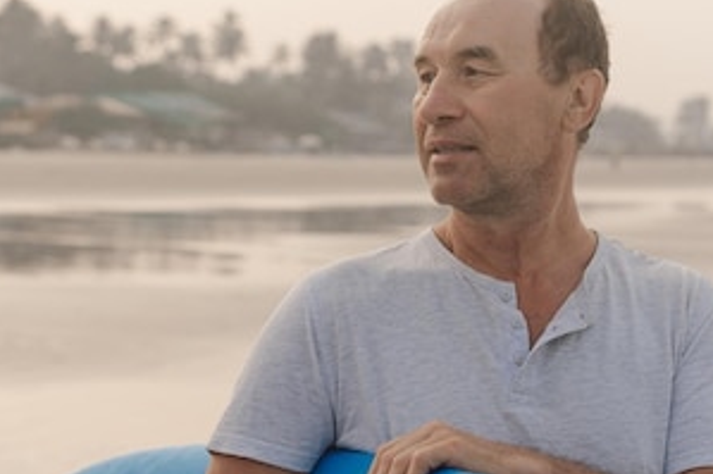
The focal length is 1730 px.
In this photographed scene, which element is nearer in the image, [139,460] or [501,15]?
[501,15]

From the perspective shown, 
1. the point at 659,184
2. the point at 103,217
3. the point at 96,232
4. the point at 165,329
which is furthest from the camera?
the point at 659,184

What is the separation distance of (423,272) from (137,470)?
83cm

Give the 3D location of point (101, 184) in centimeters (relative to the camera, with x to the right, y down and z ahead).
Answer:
(-532, -109, 3625)

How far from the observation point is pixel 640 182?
57.2 meters

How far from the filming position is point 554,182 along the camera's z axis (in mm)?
2234

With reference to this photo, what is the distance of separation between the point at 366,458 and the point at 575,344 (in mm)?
300

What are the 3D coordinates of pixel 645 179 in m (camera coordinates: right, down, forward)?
(9.96, -1.97, 60.15)

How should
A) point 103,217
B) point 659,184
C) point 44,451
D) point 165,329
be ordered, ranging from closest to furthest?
point 44,451 < point 165,329 < point 103,217 < point 659,184

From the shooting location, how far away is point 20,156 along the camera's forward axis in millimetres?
45972

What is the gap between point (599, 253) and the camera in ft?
7.42

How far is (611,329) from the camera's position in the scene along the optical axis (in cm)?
217

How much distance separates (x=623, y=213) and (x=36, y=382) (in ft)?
84.4

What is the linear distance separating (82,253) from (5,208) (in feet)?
31.9

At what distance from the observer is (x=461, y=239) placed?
2229 millimetres

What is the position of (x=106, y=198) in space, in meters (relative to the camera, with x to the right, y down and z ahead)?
(-4.54, -0.69, 31.49)

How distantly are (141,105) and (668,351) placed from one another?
7729cm

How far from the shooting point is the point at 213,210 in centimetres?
2792

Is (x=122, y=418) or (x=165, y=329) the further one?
(x=165, y=329)

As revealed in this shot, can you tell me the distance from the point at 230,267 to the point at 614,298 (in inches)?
537

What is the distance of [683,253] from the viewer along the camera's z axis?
20.7 metres

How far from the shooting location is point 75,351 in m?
9.47

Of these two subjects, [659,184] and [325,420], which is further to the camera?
[659,184]
